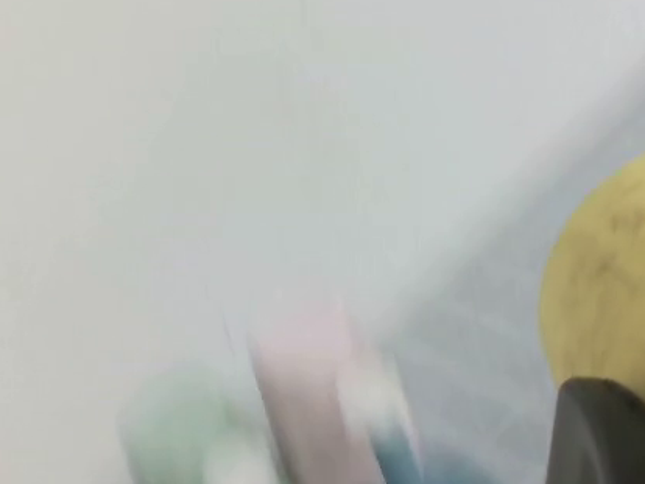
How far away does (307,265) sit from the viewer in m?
0.646

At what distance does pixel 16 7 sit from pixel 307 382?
243mm

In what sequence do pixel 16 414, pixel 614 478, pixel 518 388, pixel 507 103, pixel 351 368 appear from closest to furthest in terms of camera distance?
pixel 614 478 → pixel 351 368 → pixel 16 414 → pixel 518 388 → pixel 507 103

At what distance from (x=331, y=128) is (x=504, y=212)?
8.21 inches

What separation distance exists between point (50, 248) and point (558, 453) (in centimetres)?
44.2

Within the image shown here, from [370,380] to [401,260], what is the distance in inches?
10.27

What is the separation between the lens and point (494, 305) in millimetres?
687

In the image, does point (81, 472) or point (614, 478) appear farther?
point (81, 472)

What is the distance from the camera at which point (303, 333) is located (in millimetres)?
471

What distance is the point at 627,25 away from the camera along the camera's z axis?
81.4cm

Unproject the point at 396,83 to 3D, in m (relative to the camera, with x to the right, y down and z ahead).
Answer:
(0.052, -0.112, 0.664)

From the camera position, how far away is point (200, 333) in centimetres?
59.6

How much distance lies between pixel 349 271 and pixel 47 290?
0.750 ft

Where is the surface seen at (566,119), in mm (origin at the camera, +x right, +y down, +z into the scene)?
(199, -101, 786)

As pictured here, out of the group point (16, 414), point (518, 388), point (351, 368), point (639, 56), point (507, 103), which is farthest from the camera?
point (639, 56)

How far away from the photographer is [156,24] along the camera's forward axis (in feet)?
1.756

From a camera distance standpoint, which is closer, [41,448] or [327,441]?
[327,441]

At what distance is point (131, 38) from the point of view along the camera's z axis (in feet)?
1.728

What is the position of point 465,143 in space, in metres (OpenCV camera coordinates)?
(0.108, -0.075, 0.724)

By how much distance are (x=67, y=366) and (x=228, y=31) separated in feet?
0.719

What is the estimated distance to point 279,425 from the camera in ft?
1.508

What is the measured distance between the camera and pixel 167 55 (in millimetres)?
544

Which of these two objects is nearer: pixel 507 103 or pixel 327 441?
pixel 327 441
